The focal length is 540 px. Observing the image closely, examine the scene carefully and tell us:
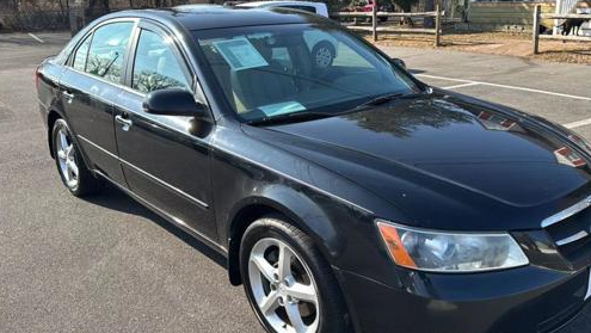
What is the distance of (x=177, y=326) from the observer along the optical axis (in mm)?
2952

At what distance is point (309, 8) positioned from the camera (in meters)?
10.6

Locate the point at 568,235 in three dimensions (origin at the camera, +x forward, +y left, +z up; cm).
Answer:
(223, -114, -29)

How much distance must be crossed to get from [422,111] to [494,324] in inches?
54.8

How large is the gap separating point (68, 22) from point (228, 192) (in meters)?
35.3

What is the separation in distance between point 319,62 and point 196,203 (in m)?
1.20

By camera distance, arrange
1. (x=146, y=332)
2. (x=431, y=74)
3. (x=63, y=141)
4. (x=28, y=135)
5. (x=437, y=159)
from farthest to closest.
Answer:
(x=431, y=74) → (x=28, y=135) → (x=63, y=141) → (x=146, y=332) → (x=437, y=159)

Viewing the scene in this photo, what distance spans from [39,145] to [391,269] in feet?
19.2

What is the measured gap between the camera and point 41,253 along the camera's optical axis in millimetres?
3831

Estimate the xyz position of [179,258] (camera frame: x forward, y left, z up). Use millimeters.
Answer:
(3671, 788, -625)

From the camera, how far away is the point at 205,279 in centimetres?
340

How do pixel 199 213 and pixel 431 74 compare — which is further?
pixel 431 74

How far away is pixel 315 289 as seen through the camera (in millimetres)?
2367

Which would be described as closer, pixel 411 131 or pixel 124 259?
pixel 411 131

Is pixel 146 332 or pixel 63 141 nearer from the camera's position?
pixel 146 332

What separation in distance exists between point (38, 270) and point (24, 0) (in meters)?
37.5

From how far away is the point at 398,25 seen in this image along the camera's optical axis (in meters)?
25.7

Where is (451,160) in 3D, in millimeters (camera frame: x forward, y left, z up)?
(2424, -709, 27)

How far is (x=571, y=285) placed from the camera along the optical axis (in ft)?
7.17

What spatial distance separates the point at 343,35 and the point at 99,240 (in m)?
2.35

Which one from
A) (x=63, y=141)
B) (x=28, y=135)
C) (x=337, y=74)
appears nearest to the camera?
(x=337, y=74)

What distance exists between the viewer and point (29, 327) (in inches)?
117

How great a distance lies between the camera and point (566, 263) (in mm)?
2157
